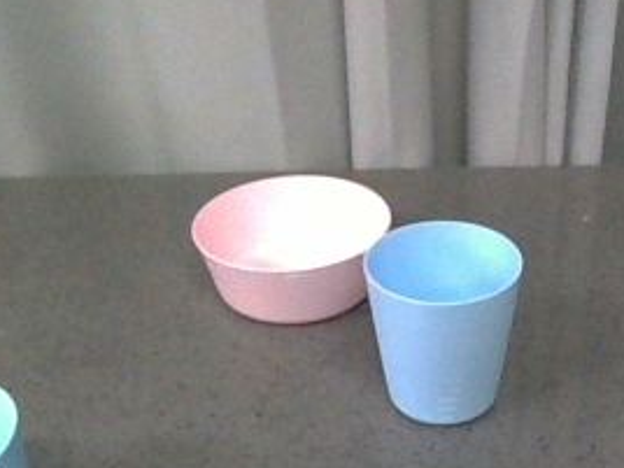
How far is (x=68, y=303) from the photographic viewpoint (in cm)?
58.8

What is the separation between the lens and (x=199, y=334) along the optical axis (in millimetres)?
548

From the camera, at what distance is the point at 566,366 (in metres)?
0.492

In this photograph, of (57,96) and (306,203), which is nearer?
(306,203)

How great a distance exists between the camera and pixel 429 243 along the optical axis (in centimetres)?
48.0

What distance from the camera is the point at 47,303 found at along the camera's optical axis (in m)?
0.590

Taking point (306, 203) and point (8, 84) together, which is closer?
point (306, 203)

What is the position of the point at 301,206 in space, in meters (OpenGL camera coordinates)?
(-0.006, 0.018, -0.623)

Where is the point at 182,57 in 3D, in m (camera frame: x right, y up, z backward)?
(-0.094, 0.131, -0.722)

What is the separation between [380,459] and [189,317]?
0.567 feet

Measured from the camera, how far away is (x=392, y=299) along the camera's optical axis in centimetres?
42.4

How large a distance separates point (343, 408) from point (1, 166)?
42.4 centimetres

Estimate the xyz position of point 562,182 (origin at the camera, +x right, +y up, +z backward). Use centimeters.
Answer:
(18.8, 3.9, -68.8)

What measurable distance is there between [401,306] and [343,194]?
0.199 m

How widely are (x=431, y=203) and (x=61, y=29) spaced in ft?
1.010

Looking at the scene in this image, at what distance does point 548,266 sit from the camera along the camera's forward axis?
1.918ft

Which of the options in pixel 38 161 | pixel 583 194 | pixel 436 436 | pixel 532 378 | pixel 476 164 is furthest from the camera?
pixel 38 161

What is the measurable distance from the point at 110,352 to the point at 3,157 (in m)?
0.296

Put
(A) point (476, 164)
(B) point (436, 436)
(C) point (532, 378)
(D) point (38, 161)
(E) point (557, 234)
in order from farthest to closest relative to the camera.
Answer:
(D) point (38, 161)
(A) point (476, 164)
(E) point (557, 234)
(C) point (532, 378)
(B) point (436, 436)

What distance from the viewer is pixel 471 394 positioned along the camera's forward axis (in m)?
0.446

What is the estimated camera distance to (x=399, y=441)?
450mm

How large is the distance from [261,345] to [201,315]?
0.174 feet

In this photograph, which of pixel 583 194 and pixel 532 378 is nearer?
pixel 532 378
